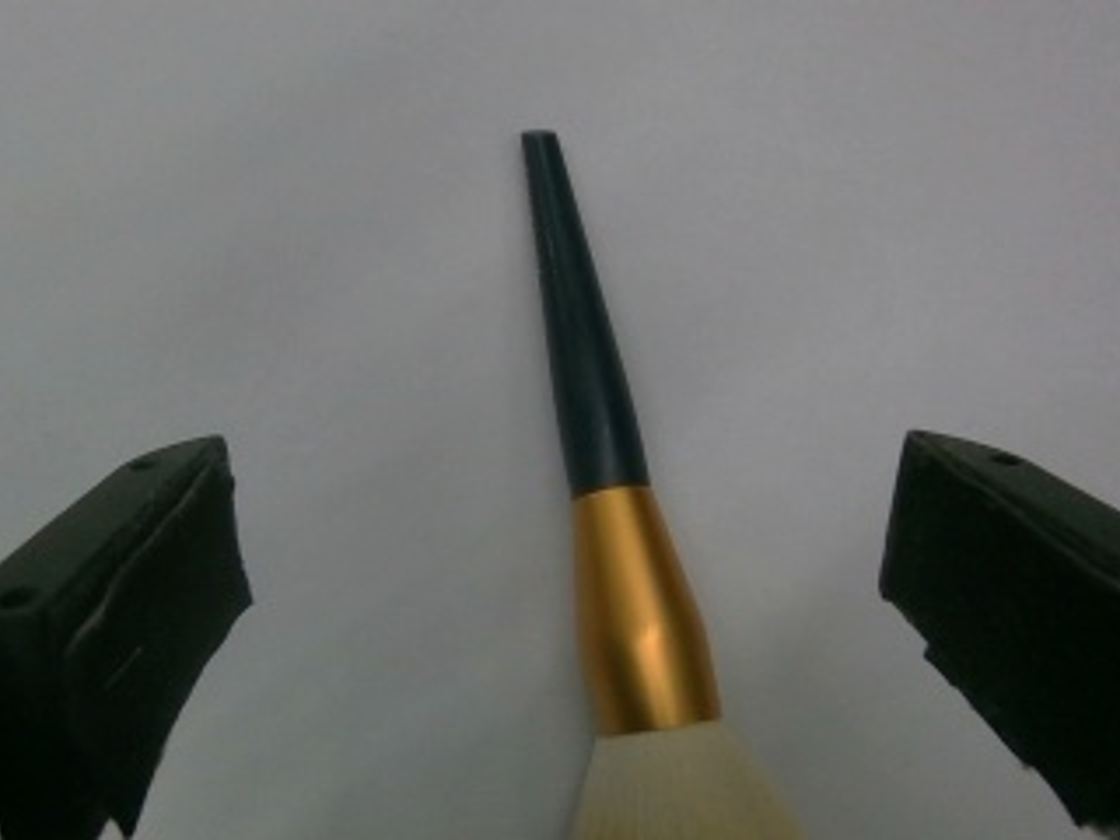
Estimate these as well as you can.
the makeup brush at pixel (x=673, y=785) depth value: 0.147 m
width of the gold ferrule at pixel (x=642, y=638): 0.024 m
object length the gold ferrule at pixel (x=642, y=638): 0.047 m
